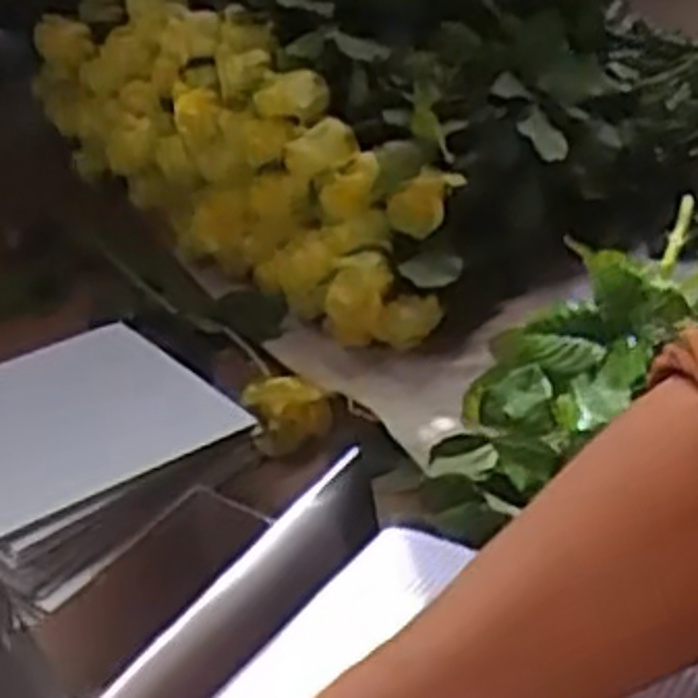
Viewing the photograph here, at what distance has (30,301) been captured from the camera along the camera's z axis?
100.3 centimetres

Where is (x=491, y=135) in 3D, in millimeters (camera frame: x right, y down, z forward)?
(102, -152, 890)

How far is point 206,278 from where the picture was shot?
993mm

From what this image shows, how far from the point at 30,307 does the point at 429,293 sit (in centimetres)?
35.1

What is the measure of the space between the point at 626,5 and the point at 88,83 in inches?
19.69

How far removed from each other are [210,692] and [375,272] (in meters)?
0.402

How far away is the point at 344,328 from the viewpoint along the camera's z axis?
85.7 centimetres

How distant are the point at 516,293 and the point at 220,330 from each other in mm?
212

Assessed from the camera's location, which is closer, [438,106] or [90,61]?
[438,106]

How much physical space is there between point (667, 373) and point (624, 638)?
83mm

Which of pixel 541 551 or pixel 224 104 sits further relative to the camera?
pixel 224 104

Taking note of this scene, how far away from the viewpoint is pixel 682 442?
386mm

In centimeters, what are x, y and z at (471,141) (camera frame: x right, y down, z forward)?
(8.6, -14.6, 88.2)

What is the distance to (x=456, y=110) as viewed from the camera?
2.941 feet

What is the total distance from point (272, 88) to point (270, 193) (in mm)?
74

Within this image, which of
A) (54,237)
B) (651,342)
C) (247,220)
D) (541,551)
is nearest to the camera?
(541,551)

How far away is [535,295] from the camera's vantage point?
2.963 ft

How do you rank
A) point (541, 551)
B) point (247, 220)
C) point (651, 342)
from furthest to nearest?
point (247, 220)
point (651, 342)
point (541, 551)

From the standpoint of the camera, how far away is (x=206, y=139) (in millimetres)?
927

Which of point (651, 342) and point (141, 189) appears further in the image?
point (141, 189)

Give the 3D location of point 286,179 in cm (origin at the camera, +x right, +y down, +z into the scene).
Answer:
(-4.3, -11.9, 87.3)

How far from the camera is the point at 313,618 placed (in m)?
0.507

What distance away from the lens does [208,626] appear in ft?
1.594
